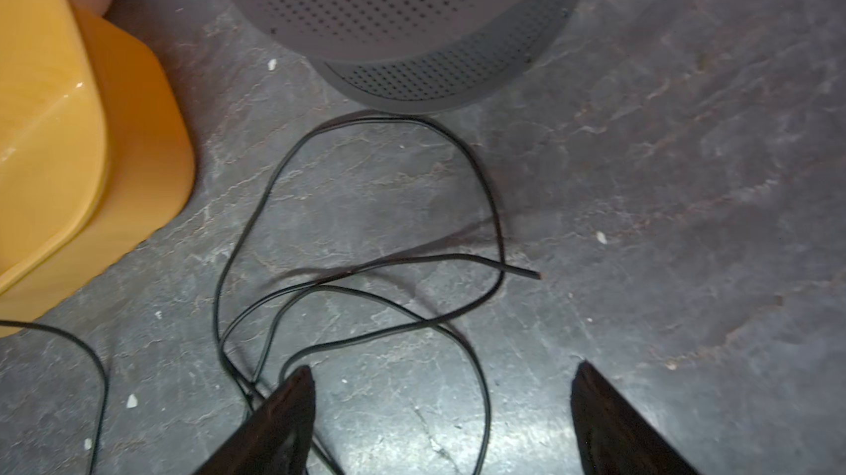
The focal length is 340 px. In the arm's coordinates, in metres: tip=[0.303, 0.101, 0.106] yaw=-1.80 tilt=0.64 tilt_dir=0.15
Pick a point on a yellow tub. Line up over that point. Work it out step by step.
Yellow tub: at (79, 144)
Going straight down, the gripper lands at: (481, 314)
Error right in the picture ≈ -0.309 m
Error up in the picture ≈ 0.110 m
Picture right, in the arm's axes = (cos(yaw), sin(yaw)) = (cos(-1.80), sin(-1.80)) = (-0.227, -0.974)
Picture up, in the arm's axes = (-sin(yaw), cos(yaw)) = (0.974, -0.227)
Move = error right * picture right + error up * picture up = -0.309 * (-0.227, -0.974) + 0.110 * (0.974, -0.227) = (0.177, 0.276) m
Goal = tip + move = (0.303, 0.101) + (0.177, 0.276) = (0.480, 0.377) m
Length of the move = sqrt(0.177^2 + 0.276^2) = 0.328 m
Lined up before the move (within 0.02 m)? 0.328 >= 0.02, so no
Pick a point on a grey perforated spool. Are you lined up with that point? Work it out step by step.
Grey perforated spool: at (420, 1)
Going straight down, the gripper lands at: (481, 314)
Error right in the picture ≈ -0.013 m
Error up in the picture ≈ 0.129 m
Picture right, in the arm's axes = (cos(yaw), sin(yaw)) = (cos(-1.80), sin(-1.80)) = (-0.227, -0.974)
Picture up, in the arm's axes = (-sin(yaw), cos(yaw)) = (0.974, -0.227)
Move = error right * picture right + error up * picture up = -0.013 * (-0.227, -0.974) + 0.129 * (0.974, -0.227) = (0.129, -0.017) m
Goal = tip + move = (0.303, 0.101) + (0.129, -0.017) = (0.432, 0.084) m
Length of the move = sqrt(0.129^2 + (-0.017)^2) = 0.130 m
Lined up (within 0.02 m)? 0.130 >= 0.02, so no
